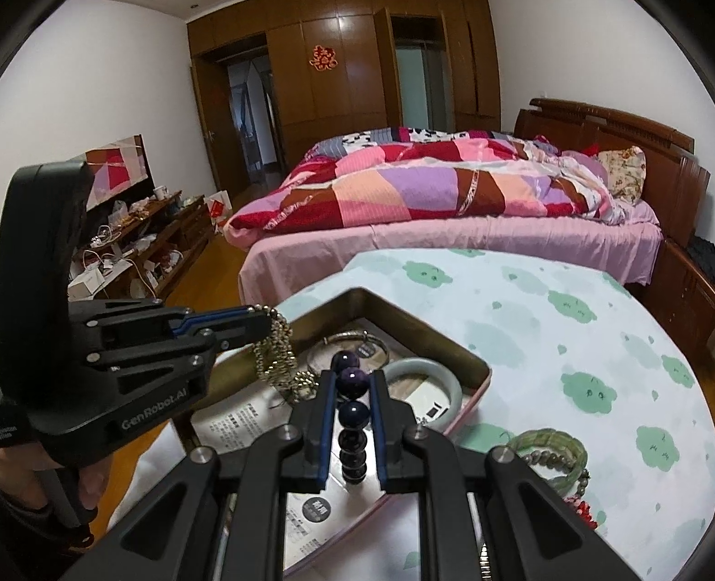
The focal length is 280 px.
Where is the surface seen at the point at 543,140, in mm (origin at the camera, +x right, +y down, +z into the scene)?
(1491, -1229, 1643)

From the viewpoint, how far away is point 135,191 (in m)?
1.409

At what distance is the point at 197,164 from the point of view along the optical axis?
2.455 metres

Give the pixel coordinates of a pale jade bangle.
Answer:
[442,378]

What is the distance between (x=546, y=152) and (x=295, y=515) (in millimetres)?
1957

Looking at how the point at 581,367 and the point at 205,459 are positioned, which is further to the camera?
the point at 581,367

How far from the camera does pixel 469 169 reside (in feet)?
2.946

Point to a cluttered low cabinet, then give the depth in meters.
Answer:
[137, 252], 1.206 meters

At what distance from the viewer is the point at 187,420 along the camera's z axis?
6.77 inches

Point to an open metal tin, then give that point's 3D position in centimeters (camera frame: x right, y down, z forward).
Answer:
[467, 363], at (8.2, 5.3, 19.1)

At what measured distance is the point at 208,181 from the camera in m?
2.710

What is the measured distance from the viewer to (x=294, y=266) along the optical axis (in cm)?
82.5

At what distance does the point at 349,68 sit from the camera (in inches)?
92.32

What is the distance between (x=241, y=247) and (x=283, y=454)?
92.1cm

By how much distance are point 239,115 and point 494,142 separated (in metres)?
3.805

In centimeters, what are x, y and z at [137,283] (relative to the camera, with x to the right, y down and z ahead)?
(-123.1, -5.9, 122.3)

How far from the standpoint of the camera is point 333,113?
2659 millimetres

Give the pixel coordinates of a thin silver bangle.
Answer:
[352,336]

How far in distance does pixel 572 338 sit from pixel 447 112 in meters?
3.351

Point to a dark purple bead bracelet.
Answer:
[353,413]

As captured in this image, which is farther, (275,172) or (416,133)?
(275,172)

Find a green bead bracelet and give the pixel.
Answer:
(554, 452)

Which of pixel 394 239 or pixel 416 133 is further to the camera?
pixel 416 133
